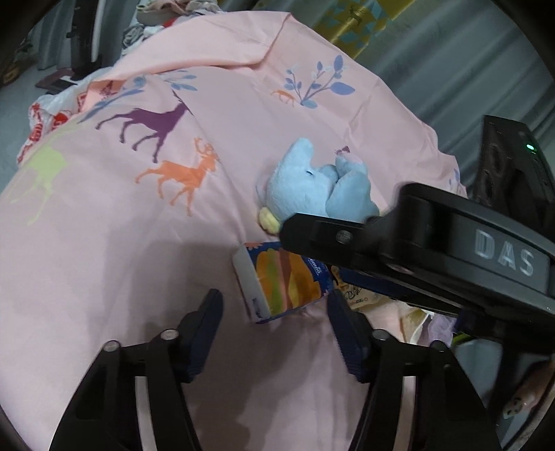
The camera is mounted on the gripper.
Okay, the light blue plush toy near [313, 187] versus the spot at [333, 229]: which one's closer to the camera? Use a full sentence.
Depth-wise, of the light blue plush toy near [313, 187] and the spot at [333, 229], the nearer is the spot at [333, 229].
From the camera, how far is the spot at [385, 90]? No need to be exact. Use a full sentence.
Relative to the camera, the spot at [385, 90] sits at a depth of 43 cm.
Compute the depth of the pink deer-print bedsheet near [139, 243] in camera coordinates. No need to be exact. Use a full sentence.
From where the picture was taken, the pink deer-print bedsheet near [139, 243] is about 12 cm away.
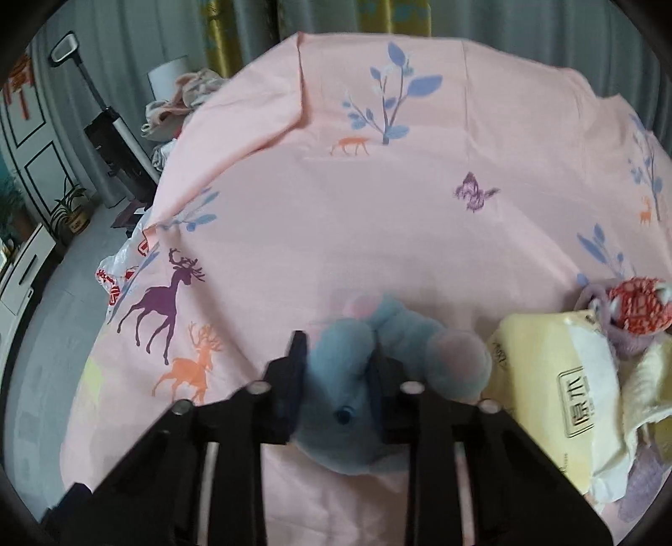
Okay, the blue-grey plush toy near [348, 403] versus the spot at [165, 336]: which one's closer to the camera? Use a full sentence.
Depth-wise, of the blue-grey plush toy near [348, 403] and the spot at [165, 336], the nearer is the blue-grey plush toy near [348, 403].
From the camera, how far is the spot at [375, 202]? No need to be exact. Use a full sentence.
Relative to the camera, the spot at [375, 202] sits at a depth of 26 cm.
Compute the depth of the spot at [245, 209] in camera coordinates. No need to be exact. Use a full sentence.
From where the picture was taken, the spot at [245, 209] is about 27 cm away.
